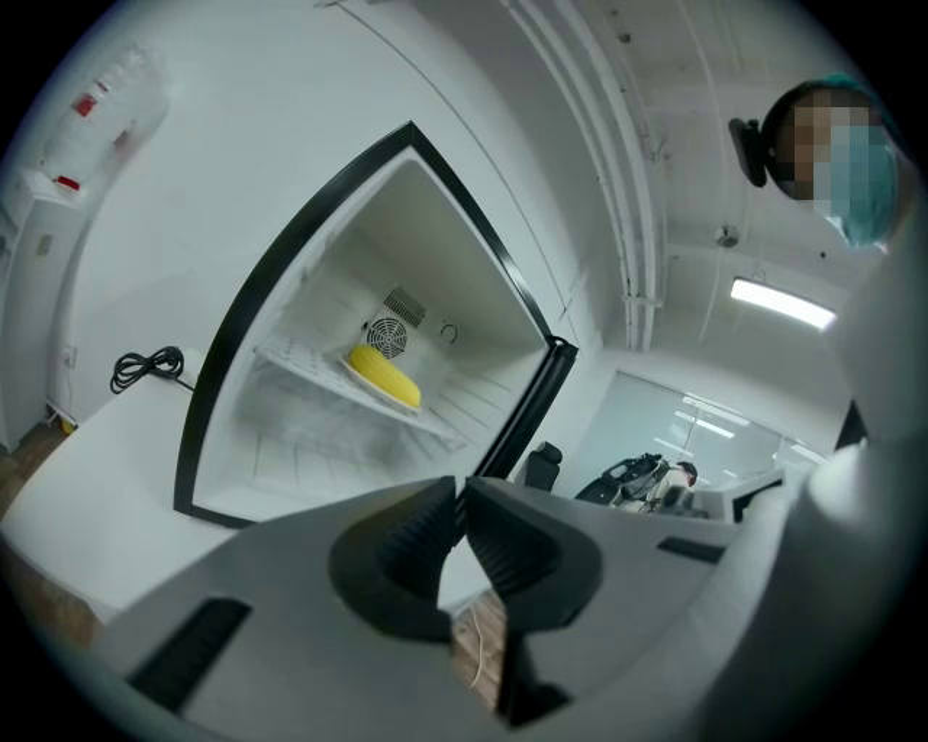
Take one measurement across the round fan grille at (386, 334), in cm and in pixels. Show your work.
Real span ≈ 7.5 cm
Endpoints: (374, 322), (402, 350)
Apparent span = √((402 − 374)² + (350 − 322)²) = 40 px
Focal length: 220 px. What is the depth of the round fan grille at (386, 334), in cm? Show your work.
Distance = focal length × real span ÷ apparent span = 220 × 7.5 ÷ 40 = 41.2 cm
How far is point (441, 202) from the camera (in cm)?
19.8
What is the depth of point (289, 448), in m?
0.29
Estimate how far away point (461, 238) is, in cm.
24.1
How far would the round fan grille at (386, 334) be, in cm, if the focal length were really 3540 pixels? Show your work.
Distance = focal length × real span ÷ apparent span = 3540 × 7.5 ÷ 40 = 663.8 cm
